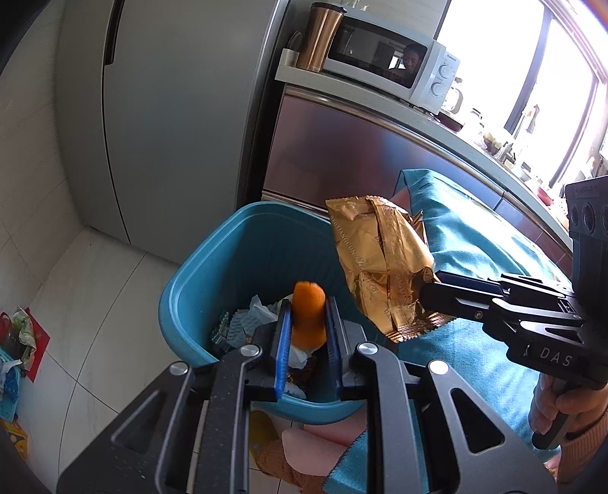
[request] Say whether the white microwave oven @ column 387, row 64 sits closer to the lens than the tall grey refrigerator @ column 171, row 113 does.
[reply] No.
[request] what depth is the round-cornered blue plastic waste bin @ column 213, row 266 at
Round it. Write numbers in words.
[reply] Twenty-three centimetres.
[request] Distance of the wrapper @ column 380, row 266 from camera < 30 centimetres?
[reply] Yes.
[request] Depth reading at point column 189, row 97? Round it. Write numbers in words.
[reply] Forty-two centimetres.
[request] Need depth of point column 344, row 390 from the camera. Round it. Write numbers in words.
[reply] Seven centimetres.
